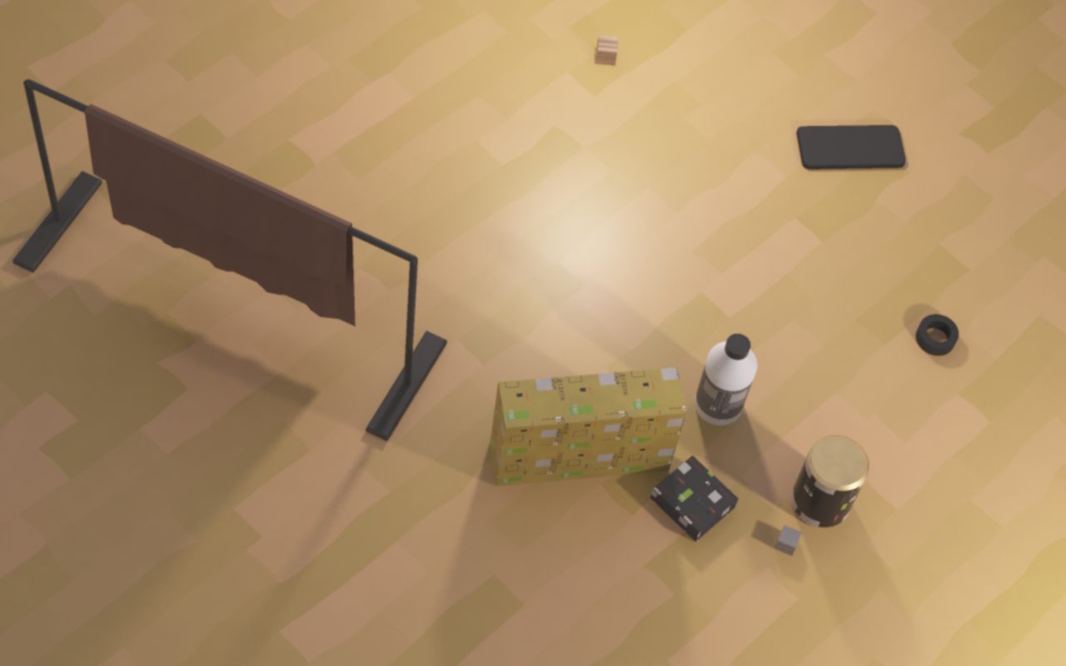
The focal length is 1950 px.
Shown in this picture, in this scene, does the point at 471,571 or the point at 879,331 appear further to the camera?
the point at 879,331

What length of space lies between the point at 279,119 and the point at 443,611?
2.449 ft

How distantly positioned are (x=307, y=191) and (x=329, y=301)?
252 mm

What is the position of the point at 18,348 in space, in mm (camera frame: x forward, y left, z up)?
(2424, 638, -19)

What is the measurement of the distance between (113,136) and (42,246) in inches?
11.33

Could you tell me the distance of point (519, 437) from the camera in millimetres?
2277

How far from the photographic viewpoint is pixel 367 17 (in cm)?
274.3

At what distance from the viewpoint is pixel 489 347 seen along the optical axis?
8.138 feet

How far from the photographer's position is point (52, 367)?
2.414 m

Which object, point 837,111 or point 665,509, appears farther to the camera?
point 837,111

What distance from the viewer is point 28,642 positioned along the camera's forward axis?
7.310ft

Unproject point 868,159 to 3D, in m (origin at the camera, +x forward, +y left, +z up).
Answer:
(2.676, -0.459, 0.238)

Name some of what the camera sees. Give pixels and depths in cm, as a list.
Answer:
- cube [788,540]: 234.8 cm
- phone [850,146]: 268.4 cm

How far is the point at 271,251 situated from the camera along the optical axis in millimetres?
2307

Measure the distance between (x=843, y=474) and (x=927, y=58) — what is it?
30.15 inches

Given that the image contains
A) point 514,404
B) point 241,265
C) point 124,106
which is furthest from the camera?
point 124,106

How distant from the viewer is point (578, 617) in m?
2.299

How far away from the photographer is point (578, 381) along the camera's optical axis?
2.293 metres
